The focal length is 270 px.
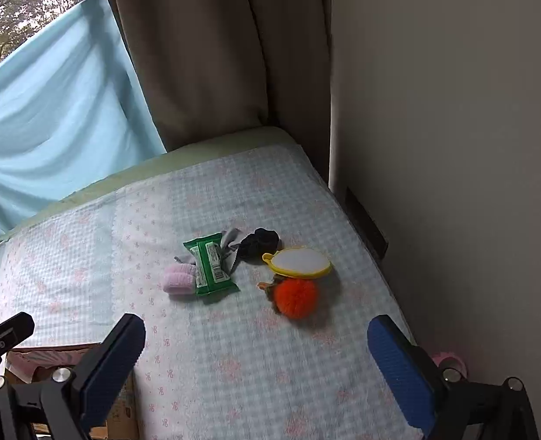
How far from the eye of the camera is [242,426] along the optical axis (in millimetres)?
318

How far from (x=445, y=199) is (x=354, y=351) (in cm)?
33.0

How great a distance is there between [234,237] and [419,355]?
0.49 meters

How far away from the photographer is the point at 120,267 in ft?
1.76

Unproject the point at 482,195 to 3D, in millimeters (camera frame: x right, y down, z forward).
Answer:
(352, -49, 340)

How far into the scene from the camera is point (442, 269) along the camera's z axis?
486 millimetres

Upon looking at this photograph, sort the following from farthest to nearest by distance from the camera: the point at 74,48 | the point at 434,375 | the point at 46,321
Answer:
the point at 74,48, the point at 46,321, the point at 434,375

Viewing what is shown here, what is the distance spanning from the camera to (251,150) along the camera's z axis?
0.73 meters

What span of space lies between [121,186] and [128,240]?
0.753 ft

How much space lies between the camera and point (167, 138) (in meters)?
0.82

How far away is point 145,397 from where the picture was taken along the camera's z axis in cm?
35.4

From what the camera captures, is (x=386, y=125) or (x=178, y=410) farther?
(x=386, y=125)

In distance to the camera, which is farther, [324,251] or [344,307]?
[324,251]

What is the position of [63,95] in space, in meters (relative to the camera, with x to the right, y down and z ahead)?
(-0.735, -0.479, 0.678)

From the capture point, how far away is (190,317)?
1.481ft

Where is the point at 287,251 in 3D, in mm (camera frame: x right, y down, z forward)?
(32, 59, 494)

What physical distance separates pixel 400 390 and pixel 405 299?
0.69m

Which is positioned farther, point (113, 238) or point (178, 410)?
point (113, 238)

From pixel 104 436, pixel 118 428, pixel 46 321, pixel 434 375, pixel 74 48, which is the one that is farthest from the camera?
pixel 74 48

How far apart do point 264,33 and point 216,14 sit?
0.15 m

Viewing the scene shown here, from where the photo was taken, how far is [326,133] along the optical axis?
2.789 feet

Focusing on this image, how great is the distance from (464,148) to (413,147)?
144mm

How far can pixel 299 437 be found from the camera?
297 mm
